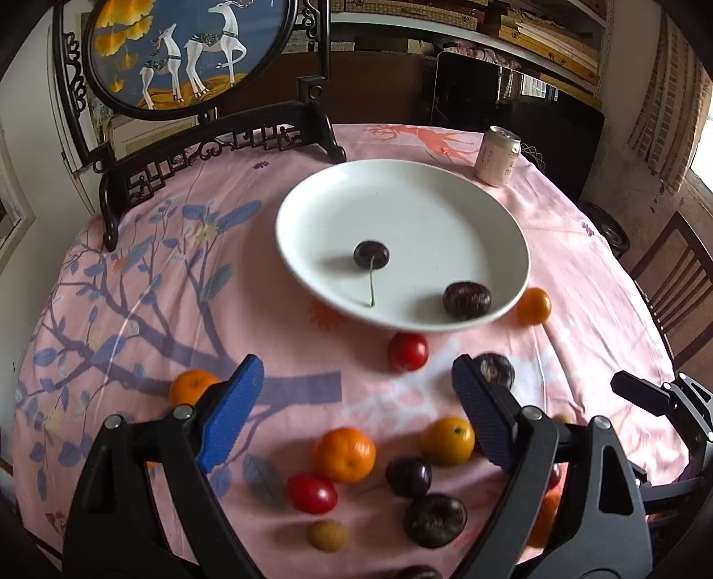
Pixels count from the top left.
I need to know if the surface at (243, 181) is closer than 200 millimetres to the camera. No
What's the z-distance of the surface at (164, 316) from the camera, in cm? About 21.4 centimetres.
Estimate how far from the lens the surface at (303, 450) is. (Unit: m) 0.158 metres from the camera.
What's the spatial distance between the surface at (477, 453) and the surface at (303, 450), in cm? Approximately 12.3 centimetres.
